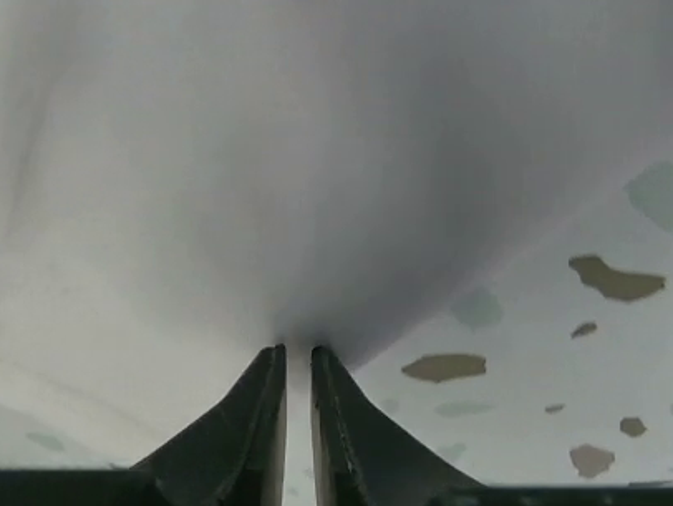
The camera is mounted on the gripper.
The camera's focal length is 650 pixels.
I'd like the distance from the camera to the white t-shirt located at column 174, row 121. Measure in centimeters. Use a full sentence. The white t-shirt located at column 174, row 121 lies at roughly 11.4 centimeters from the camera.
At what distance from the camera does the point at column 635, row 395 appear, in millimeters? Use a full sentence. The distance from the camera to the point at column 635, row 395 is 157 millimeters.
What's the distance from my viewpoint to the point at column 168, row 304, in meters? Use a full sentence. The camera is separated from the point at column 168, row 304 by 0.151 meters.
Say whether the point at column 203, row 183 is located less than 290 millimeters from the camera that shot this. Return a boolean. True
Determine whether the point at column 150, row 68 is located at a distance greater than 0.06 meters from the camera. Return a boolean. True
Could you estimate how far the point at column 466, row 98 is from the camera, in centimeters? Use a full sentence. The distance from the camera to the point at column 466, row 98 is 10.3 centimeters.
